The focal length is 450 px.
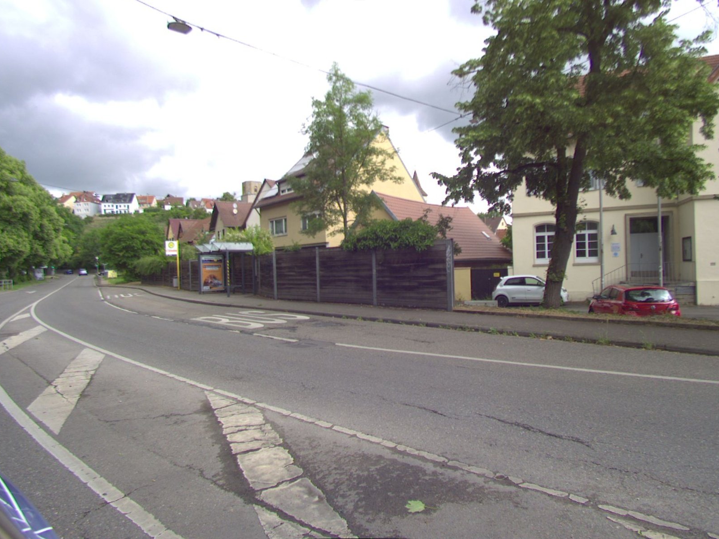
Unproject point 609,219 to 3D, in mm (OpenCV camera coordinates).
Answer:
(12752, -2492, 22774)

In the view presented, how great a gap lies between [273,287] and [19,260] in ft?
147

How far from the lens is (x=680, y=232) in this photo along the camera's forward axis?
2163 cm

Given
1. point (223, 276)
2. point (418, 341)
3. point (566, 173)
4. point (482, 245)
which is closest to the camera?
point (418, 341)

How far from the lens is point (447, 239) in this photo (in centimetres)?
1297

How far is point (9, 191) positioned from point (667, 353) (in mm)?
61657

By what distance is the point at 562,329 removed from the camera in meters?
9.22

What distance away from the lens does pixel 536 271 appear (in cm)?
2417

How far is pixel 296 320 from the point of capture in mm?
13308

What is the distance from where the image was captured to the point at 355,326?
11.8 m

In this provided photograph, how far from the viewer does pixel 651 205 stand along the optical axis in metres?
22.0

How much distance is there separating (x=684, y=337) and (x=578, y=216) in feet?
18.7

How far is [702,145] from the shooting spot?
12052mm

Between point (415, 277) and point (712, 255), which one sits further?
point (712, 255)

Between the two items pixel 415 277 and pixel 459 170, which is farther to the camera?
pixel 459 170

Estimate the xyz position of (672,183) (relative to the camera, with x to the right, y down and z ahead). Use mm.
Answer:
(9482, -2550, 13521)

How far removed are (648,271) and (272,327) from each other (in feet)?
66.7

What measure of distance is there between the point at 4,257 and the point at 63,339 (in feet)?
157

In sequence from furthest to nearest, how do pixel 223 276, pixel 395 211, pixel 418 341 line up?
1. pixel 395 211
2. pixel 223 276
3. pixel 418 341

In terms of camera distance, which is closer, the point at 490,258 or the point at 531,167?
the point at 531,167

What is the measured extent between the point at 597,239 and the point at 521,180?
1422 cm

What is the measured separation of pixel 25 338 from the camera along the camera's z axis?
10.9 metres

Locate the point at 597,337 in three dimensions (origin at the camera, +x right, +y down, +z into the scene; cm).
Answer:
(446, 123, 837)
